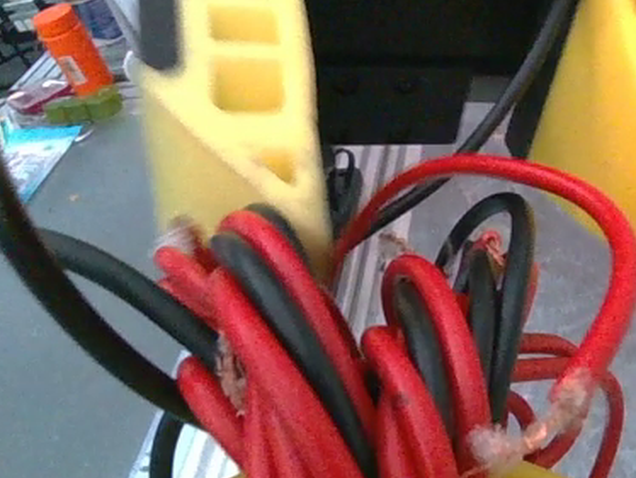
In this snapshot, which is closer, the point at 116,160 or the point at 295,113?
the point at 295,113

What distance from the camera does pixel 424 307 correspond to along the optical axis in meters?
0.070

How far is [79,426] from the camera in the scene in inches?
20.32

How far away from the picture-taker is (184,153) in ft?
0.325

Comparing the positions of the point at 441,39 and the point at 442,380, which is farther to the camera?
the point at 441,39

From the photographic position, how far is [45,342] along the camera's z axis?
23.32 inches

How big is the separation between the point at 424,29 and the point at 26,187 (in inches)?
28.28

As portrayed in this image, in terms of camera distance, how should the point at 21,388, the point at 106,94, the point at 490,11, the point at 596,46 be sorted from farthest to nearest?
the point at 106,94 > the point at 21,388 > the point at 490,11 > the point at 596,46

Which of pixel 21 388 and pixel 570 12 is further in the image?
pixel 21 388

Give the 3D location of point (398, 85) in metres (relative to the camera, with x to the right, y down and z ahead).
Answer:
(0.020, -0.038, 0.162)

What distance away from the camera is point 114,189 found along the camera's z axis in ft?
2.400

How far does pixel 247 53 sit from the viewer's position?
0.334 feet

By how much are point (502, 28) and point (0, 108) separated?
0.961m

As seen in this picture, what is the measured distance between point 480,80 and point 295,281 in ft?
0.392

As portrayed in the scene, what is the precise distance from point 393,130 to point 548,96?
42mm

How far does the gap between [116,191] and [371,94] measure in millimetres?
609

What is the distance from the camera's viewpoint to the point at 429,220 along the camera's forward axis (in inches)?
21.68

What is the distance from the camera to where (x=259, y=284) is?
2.55 inches

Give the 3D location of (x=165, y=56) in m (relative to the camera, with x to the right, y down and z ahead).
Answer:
(-0.022, -0.027, 0.100)

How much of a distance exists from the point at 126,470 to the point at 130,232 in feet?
0.857

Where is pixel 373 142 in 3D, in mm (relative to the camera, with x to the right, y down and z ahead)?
(15, -26, 175)

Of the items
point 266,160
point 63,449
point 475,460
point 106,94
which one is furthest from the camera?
point 106,94

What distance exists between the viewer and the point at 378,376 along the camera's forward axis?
0.210 feet
